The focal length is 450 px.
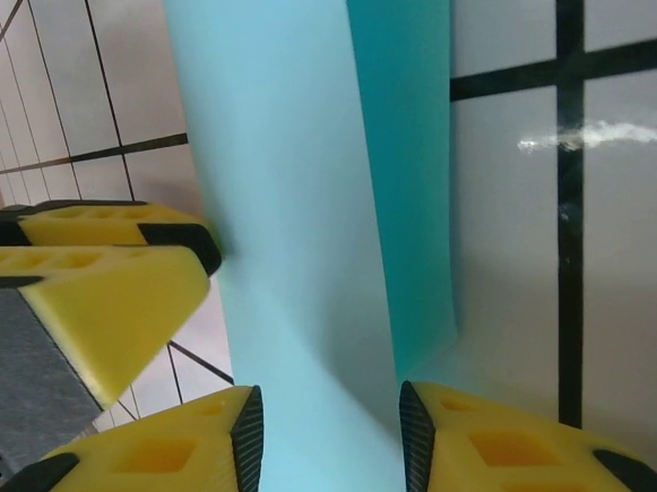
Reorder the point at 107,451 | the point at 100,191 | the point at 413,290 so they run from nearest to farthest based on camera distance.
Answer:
the point at 107,451
the point at 413,290
the point at 100,191

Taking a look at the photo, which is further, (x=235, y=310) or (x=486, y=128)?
(x=235, y=310)

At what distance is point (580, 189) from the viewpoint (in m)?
0.070

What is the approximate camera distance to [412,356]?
0.091 m

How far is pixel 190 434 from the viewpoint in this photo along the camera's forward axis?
2.73 inches

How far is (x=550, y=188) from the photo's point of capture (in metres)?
0.073

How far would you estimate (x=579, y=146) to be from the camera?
6.9 centimetres

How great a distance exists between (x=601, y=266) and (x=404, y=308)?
3.4 cm

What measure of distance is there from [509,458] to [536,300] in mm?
27

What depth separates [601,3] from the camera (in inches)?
2.43

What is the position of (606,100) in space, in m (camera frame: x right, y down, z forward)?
(0.040, -0.021, 0.064)

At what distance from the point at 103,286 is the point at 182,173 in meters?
0.078

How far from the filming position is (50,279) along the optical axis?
0.098m

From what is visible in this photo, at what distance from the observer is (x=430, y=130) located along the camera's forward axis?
0.081 metres

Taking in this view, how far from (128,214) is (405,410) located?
10.9 centimetres

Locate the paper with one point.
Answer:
(288, 192)

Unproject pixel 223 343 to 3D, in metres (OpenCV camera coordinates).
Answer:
(-0.044, 0.040, 0.186)

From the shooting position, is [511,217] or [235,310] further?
[235,310]
